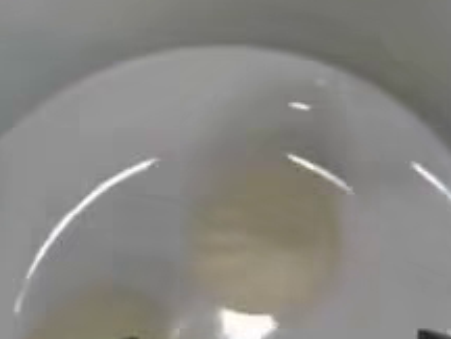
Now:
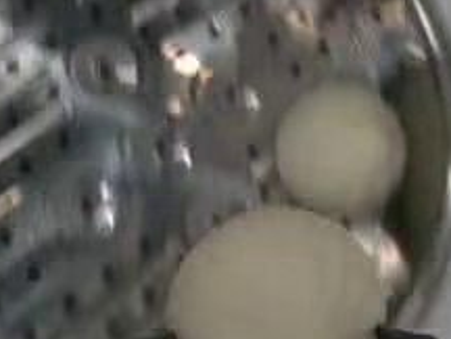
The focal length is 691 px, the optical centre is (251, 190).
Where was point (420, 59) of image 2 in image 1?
out of view
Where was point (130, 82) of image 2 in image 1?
out of view
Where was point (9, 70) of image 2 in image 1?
out of view
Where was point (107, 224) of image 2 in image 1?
out of view
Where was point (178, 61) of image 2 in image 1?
out of view
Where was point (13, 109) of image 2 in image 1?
out of view
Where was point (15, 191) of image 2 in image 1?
out of view
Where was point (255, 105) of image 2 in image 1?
out of view
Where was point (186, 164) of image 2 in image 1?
out of view
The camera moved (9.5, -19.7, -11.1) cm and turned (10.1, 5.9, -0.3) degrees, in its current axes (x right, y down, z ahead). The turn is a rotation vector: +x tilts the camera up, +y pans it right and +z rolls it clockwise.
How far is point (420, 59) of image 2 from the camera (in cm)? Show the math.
In image 1: out of view, so can't triangulate
Depth ≈ 38.0 cm
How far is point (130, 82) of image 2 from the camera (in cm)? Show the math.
In image 1: out of view, so can't triangulate
Depth ≈ 37.4 cm
